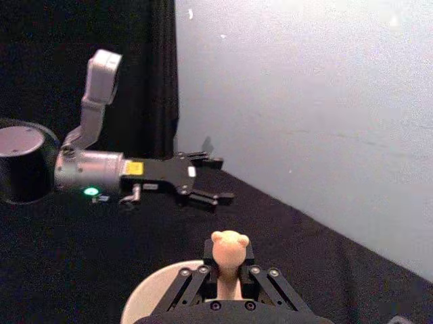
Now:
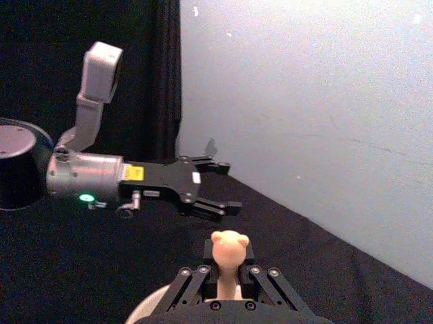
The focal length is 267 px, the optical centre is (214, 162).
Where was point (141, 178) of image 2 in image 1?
[141, 172]
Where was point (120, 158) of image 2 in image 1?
[121, 154]
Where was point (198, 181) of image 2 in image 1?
[193, 175]
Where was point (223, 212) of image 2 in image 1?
[216, 203]
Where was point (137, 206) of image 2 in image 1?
[137, 198]
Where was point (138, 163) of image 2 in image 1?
[137, 159]
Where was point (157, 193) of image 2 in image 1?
[156, 186]
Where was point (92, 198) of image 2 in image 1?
[96, 192]
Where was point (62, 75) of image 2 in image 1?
[63, 77]
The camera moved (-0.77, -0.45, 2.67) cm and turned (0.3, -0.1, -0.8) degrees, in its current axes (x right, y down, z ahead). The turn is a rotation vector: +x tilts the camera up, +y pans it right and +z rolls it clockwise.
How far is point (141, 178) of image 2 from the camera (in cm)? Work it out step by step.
In image 1: (141, 172)
Lens distortion: small
With the camera's turn undone = (141, 172) rotated by (-0.3, 0.1, 0.8) degrees = (141, 172)
Disparity in y = 172 - 178 = -6 px, too small to triangulate
Estimated depth ~ 31.8 cm
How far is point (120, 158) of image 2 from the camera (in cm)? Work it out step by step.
In image 1: (121, 154)
Lens distortion: small
With the camera's turn undone = (121, 154) rotated by (-0.3, 0.1, 0.8) degrees = (122, 154)
Disparity in y = 154 - 158 = -4 px, too small to triangulate
Estimated depth ~ 32.1 cm
